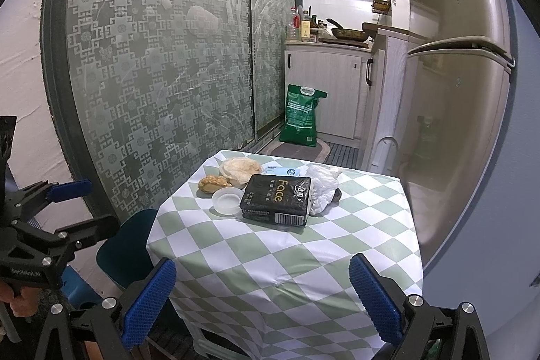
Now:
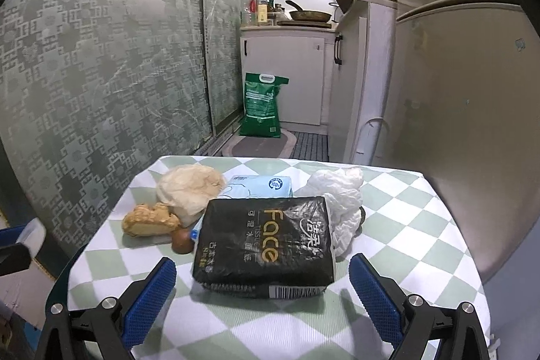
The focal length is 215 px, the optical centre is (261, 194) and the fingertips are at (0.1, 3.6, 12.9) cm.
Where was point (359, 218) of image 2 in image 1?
[332, 194]
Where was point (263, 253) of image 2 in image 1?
[275, 198]
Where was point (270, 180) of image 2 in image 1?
[288, 169]
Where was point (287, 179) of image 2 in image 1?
[298, 170]
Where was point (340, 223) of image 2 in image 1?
[321, 195]
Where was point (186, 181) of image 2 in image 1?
[239, 166]
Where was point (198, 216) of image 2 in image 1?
[244, 185]
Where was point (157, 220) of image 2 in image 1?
[221, 184]
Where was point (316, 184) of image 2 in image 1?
[311, 173]
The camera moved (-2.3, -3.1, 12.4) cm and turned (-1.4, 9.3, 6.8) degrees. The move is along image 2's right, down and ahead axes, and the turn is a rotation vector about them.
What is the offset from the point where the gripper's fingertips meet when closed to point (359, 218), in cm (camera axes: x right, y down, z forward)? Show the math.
In image 1: (332, 194)
Lens distortion: small
With the camera's turn undone = (332, 194) rotated by (1.4, -9.3, -6.8) degrees = (294, 183)
Disparity in x = 294 - 359 = -65 px
Pixels from centre = 294 - 261 = 33 px
Depth = (focal length × move right - pixels from centre × move ahead) / disparity = (215 × (-2.3) - 33 × 12.4) / (-65) = (-494.5 - 409.2) / (-65) = -903.7 / (-65) = 13.9 cm
Right of the camera ≈ 6.8 cm
Down from the camera ≈ 1.7 cm
From the fingertips = (right, down, depth) - fingertips = (6.8, 1.7, 13.9) - (0.1, 3.6, 12.9) = (6.7, -1.9, 1.0) cm
Would the fingertips close on that exact spot? no
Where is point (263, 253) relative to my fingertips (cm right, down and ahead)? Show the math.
In image 1: (275, 198)
Lens distortion: small
With the camera's turn undone = (275, 198) rotated by (1.4, -9.3, -6.8) degrees = (240, 193)
Disparity in y = 193 - 253 = -60 px
Pixels from centre = 193 - 194 = -1 px
Depth = (focal length × move down - pixels from centre × move ahead) / disparity = (215 × (-3.1) - (-1) × 12.4) / (-60) = (-666.5 - (-12.4)) / (-60) = -654.1 / (-60) = 10.9 cm
Right of the camera = (x - centre x) × depth / focal length = (263 - 261) × 10.9 / 215 = 0.1 cm
Down from the camera = (y - centre y) × depth / focal length = (253 - 194) × 10.9 / 215 = 3.0 cm
From the fingertips = (right, down, depth) - fingertips = (0.1, 3.0, 10.9) - (0.1, 3.6, 12.9) = (0.0, -0.6, -2.0) cm
Would the fingertips close on that exact spot? maybe
